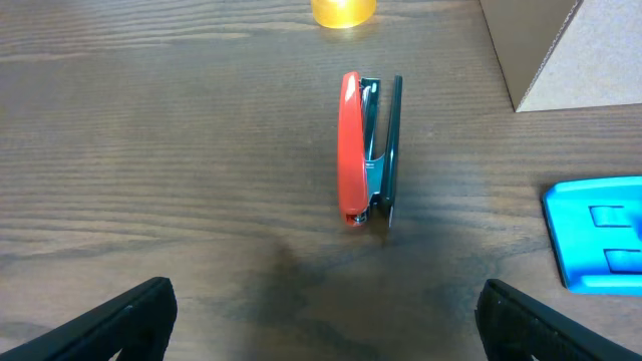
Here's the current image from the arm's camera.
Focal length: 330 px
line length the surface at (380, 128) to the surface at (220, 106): 0.120 m
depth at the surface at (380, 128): 0.212 m
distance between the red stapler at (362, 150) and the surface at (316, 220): 0.048 m
